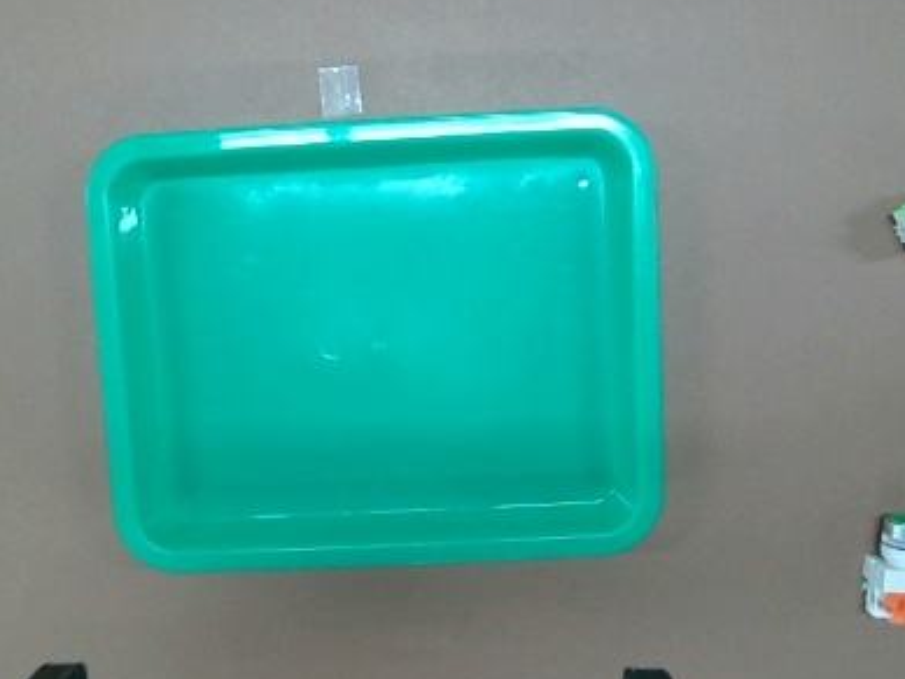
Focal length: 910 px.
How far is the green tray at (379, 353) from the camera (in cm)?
53.8
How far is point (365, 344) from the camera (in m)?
0.562
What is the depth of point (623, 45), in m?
0.536
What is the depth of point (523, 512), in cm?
56.8
